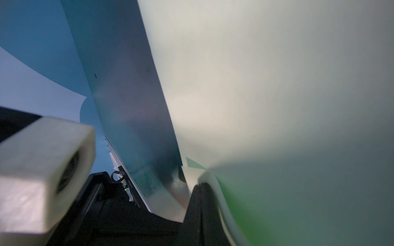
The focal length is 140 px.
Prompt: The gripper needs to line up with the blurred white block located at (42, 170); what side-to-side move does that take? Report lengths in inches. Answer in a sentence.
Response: The side-to-side move that centers the gripper on the blurred white block located at (42, 170) is 2.0 in to the left.

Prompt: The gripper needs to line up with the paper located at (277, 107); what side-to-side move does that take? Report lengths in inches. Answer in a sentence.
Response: The side-to-side move that centers the gripper on the paper located at (277, 107) is 1.1 in to the right.

